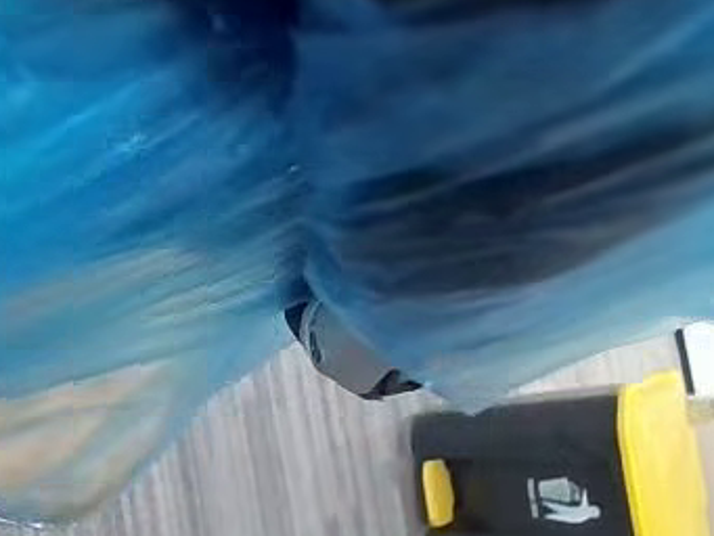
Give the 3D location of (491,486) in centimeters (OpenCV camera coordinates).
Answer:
(25.1, 41.1, 118.3)

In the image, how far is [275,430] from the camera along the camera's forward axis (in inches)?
37.04

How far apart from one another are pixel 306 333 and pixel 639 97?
6.8cm

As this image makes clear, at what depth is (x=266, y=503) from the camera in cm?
90.5

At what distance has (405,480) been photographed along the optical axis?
119.2 cm

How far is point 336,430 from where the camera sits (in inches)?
41.27

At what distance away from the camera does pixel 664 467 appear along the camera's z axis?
103.5 centimetres

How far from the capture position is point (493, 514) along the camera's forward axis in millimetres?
1182

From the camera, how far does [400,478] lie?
3.871 feet

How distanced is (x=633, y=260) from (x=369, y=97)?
3.1 cm

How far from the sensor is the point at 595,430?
3.430 feet

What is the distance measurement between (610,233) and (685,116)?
14mm

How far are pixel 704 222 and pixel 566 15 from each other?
0.024 m

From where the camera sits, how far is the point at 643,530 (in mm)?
986

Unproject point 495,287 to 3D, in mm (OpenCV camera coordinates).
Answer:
(15, 2, 70)

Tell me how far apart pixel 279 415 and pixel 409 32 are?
3.064 ft

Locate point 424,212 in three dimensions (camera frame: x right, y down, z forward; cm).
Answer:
(0.7, -0.6, 6.7)
